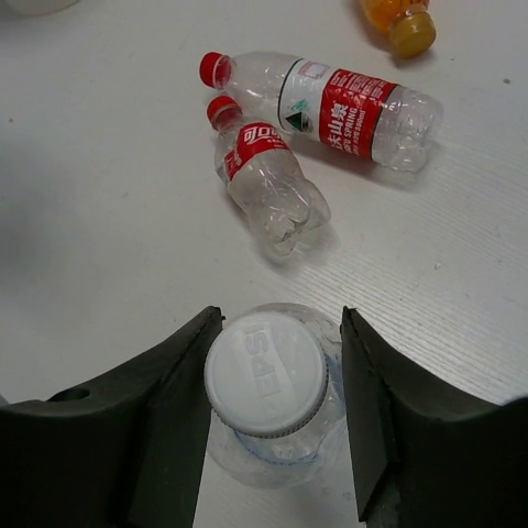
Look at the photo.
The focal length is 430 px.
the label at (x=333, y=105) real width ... 6 cm
